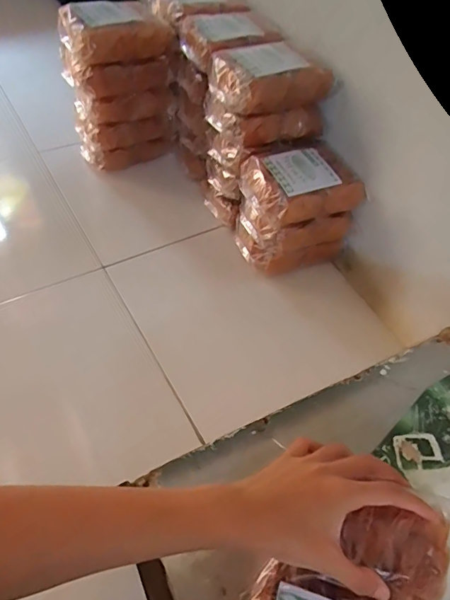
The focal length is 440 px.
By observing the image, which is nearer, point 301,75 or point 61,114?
point 301,75

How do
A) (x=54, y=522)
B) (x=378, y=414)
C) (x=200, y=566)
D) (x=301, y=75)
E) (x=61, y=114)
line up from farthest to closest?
1. (x=61, y=114)
2. (x=301, y=75)
3. (x=378, y=414)
4. (x=200, y=566)
5. (x=54, y=522)

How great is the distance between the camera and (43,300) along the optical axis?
73.2cm

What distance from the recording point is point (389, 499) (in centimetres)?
32.1

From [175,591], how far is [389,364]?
0.302 metres

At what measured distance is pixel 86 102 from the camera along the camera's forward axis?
85.2cm

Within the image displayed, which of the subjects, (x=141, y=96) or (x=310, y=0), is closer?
(x=141, y=96)

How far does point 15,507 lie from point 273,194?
21.96 inches

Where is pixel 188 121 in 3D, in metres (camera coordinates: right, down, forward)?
(-0.071, -0.348, 0.859)

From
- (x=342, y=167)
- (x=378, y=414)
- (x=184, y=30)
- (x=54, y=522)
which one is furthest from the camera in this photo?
(x=184, y=30)

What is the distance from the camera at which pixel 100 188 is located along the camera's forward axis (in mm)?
1106

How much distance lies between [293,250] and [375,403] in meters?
0.368

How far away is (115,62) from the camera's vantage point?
0.794 metres

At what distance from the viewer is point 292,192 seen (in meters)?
0.683

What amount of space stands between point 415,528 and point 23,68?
1472mm

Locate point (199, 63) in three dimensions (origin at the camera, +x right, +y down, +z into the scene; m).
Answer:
(-0.044, -0.412, 0.767)

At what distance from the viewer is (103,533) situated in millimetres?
249

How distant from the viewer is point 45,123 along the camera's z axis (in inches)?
61.16

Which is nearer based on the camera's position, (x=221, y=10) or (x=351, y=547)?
(x=351, y=547)

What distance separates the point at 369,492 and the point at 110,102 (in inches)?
31.67

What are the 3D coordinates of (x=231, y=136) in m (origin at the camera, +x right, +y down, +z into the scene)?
(0.011, -0.274, 0.740)

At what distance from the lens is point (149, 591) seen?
356mm

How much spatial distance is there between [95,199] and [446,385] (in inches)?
37.37
